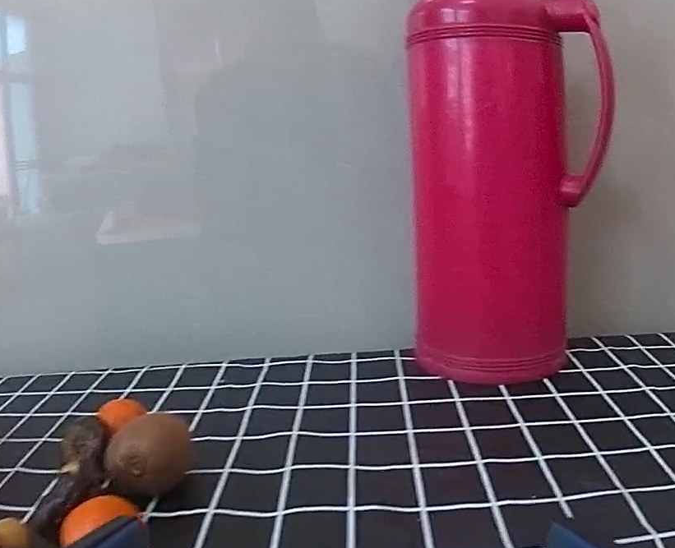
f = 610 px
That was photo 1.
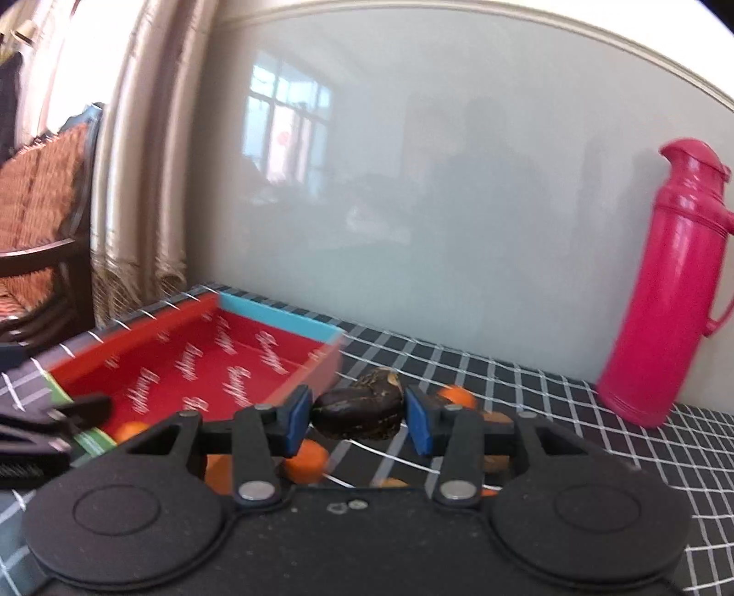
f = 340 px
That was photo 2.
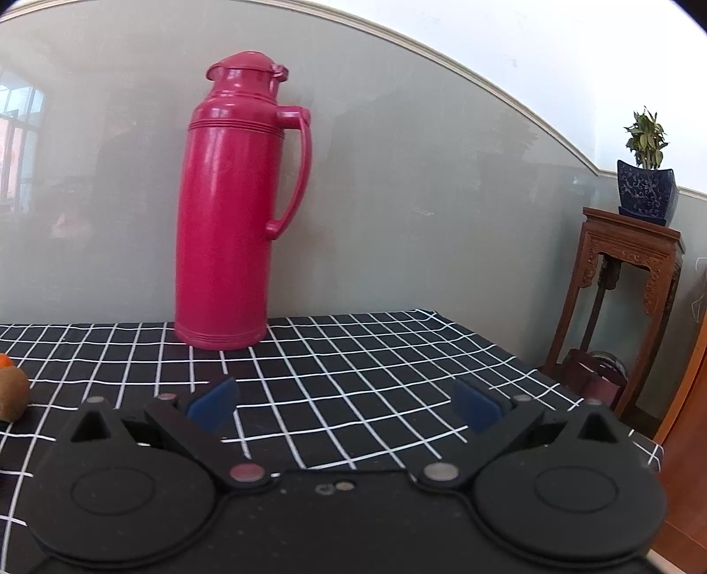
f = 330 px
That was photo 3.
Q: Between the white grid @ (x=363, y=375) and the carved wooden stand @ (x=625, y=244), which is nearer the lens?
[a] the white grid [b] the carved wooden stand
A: a
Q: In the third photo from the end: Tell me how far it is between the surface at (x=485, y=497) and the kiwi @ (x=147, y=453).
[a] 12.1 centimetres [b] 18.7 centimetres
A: b
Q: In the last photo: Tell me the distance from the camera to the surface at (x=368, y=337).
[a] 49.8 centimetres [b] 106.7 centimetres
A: a
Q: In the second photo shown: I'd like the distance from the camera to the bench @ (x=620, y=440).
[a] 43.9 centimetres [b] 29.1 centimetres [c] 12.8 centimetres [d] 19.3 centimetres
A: b
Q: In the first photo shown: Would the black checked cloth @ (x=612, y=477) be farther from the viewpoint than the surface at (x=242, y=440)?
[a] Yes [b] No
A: b
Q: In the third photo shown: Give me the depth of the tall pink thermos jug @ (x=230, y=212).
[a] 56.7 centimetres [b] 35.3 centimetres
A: b
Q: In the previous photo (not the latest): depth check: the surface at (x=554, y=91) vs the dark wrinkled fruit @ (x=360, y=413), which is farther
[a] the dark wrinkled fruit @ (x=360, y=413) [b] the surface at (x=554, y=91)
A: b
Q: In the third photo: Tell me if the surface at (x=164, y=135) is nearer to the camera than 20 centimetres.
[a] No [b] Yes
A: a
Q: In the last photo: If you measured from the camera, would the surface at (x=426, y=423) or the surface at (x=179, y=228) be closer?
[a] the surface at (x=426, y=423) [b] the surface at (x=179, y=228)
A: a
